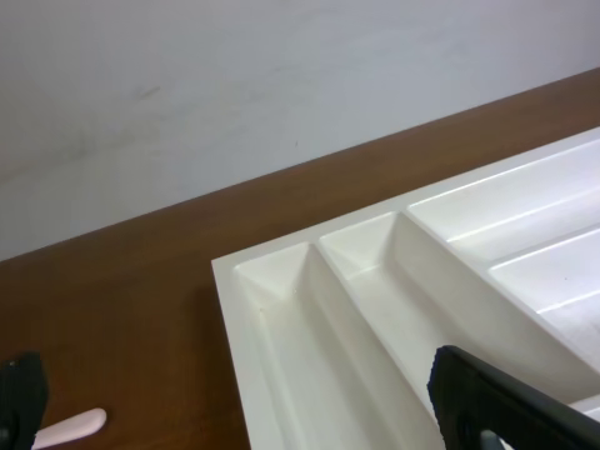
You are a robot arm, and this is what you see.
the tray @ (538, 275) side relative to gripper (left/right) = Right.
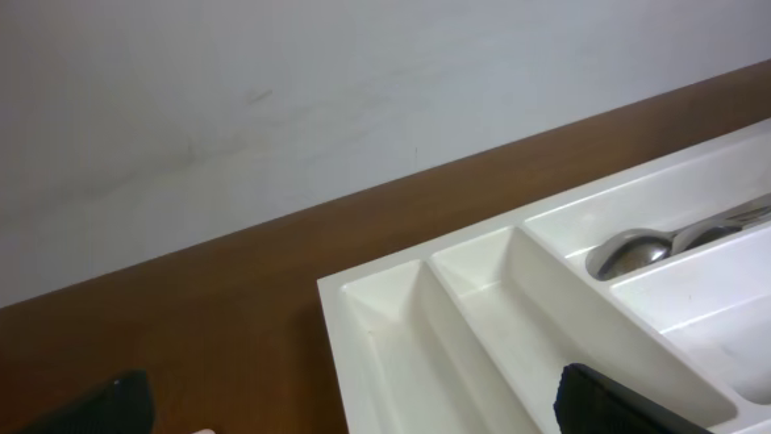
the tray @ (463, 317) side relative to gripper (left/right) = Right.
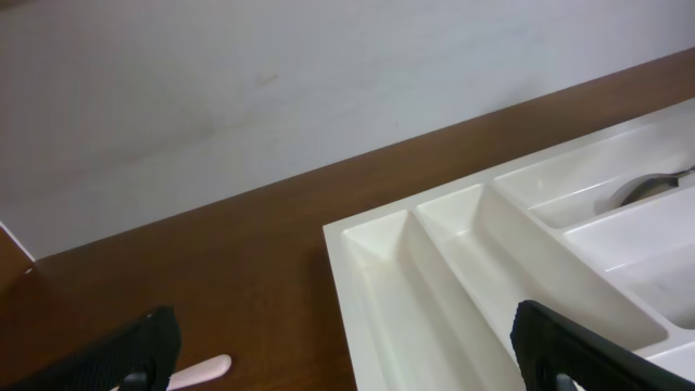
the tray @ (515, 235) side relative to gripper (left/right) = Right.
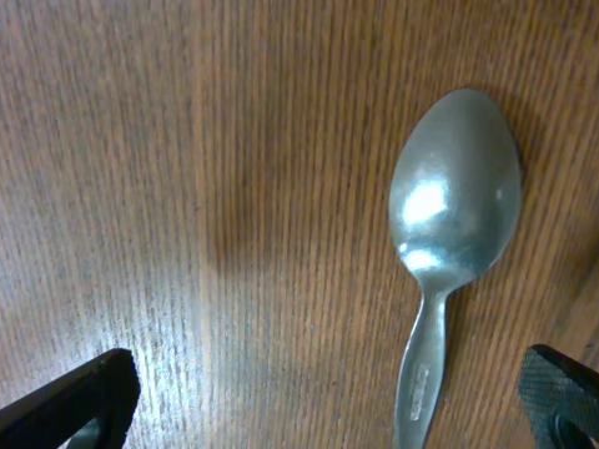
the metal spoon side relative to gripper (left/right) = Right.
